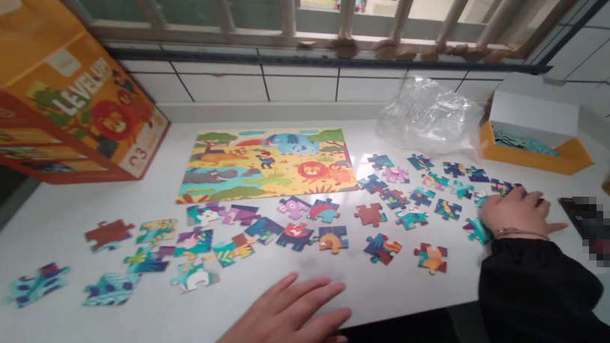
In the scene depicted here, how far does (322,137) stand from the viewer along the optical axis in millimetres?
556

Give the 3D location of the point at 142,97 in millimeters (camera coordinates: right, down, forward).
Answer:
(-283, -179, 500)

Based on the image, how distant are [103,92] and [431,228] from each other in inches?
22.96

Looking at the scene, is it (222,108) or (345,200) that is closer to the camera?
(345,200)

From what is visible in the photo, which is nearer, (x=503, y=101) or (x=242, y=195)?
(x=242, y=195)

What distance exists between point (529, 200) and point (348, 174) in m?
0.344

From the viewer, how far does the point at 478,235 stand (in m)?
0.366

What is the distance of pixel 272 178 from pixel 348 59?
34.4cm

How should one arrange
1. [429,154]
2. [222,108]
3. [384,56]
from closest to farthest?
[384,56] → [429,154] → [222,108]

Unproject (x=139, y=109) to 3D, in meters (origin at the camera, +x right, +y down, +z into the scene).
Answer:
(-0.284, -0.147, 0.493)

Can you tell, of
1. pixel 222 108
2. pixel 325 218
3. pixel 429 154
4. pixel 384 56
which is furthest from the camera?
pixel 222 108

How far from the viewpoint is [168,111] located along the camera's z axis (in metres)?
0.576

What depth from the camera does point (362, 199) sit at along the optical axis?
17.04 inches

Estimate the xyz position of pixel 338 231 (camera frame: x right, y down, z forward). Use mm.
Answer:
(56, 132, 392)

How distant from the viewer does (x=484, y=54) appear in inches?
17.57

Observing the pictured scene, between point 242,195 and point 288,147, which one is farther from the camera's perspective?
point 288,147

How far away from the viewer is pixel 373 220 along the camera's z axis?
15.77 inches

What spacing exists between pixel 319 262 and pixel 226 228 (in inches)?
6.34

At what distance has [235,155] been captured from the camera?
0.520m

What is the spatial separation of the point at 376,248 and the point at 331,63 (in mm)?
463

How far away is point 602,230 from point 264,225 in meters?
0.600

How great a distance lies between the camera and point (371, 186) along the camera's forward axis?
1.480 feet

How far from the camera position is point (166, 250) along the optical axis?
0.389 meters
